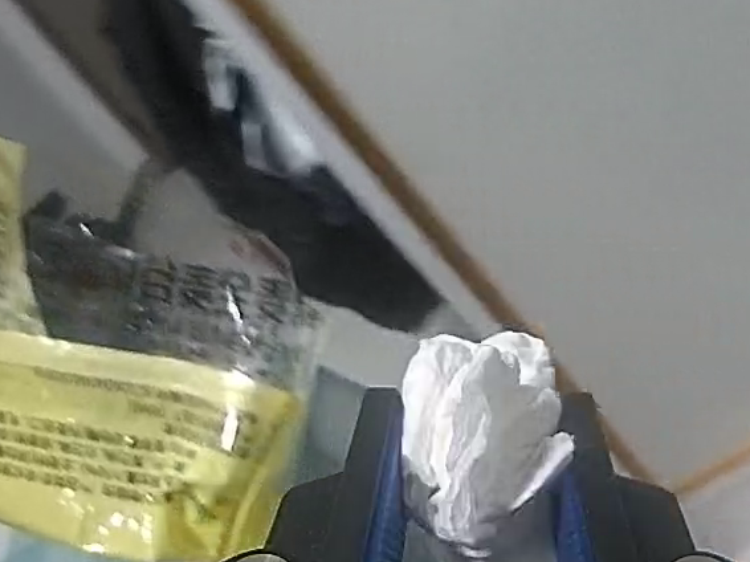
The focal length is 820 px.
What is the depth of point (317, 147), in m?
0.449
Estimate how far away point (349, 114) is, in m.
0.445
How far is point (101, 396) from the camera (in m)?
0.194
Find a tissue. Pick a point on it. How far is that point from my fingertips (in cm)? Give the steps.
Where the fingertips would meet: pixel (488, 428), depth ≈ 12.9 cm
Tissue: pixel (485, 453), depth ≈ 10.8 cm
Ahead = object depth − fingertip depth = 10.8 − 12.9 = -2.1 cm
Right of the fingertips ≈ -0.1 cm
Down from the fingertips ≈ -0.2 cm
Distance = √(ahead² + right² + down²) = √((-2.1)² + (-0.1)² + (-0.2)²) = 2.1 cm
